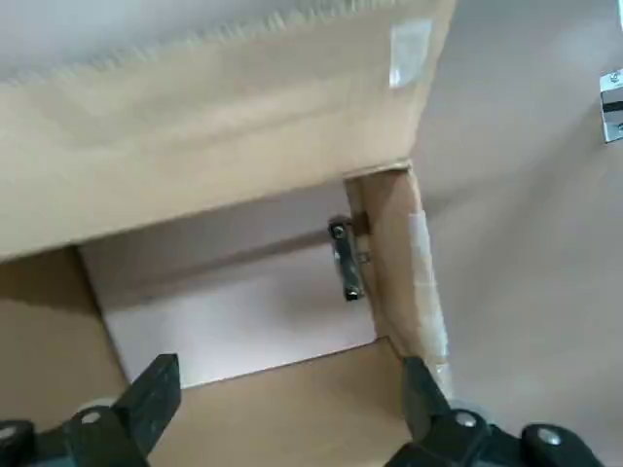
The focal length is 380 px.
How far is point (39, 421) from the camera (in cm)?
24.9
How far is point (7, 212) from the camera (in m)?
0.157
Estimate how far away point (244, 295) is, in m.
0.395
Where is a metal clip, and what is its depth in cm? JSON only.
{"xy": [347, 248], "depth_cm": 37.2}
